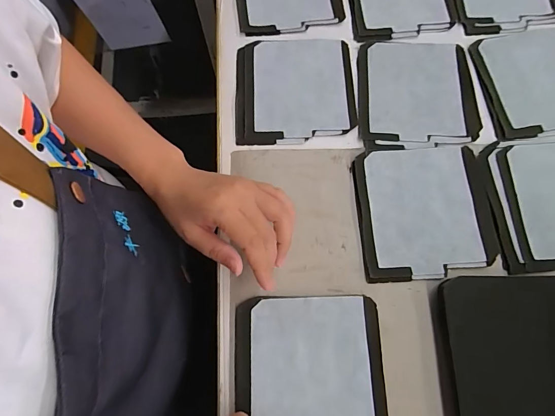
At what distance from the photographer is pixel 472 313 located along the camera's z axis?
0.33 m

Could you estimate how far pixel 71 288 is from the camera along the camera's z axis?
0.677 feet

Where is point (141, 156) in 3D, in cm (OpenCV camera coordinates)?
(-12.8, -4.9, 32.9)

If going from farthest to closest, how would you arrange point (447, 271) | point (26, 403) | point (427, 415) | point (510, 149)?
1. point (510, 149)
2. point (447, 271)
3. point (427, 415)
4. point (26, 403)

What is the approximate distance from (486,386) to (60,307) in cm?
34.3

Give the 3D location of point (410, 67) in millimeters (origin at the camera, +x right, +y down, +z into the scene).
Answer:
(159, -168, 419)

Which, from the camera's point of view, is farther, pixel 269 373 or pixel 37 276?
pixel 269 373

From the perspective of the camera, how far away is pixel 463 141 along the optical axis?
0.39 m

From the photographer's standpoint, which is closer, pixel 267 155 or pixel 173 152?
pixel 173 152

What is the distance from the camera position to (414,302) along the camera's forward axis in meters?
0.34

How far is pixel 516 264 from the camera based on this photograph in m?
0.35

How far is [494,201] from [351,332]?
0.21m

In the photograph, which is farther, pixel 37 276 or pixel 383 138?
pixel 383 138

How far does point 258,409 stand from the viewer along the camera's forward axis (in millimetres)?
307

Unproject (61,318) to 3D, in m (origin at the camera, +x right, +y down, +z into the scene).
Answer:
(-0.122, 0.062, 0.197)

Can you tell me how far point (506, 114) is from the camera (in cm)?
39.9

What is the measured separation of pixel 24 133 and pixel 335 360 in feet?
0.98

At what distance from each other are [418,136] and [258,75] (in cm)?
19.9

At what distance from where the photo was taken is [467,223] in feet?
1.18

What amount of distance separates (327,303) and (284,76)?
10.48 inches

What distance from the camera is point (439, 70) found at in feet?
1.37

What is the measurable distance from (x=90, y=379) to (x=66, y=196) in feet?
0.37

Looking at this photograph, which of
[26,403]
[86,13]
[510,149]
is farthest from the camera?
[86,13]
